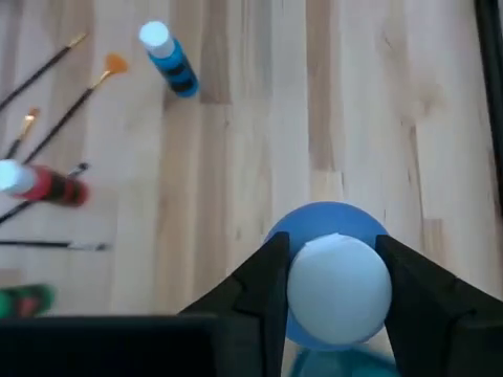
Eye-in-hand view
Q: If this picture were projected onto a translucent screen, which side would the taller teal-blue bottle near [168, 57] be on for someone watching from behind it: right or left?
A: right
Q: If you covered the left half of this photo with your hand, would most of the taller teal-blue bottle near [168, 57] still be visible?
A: no
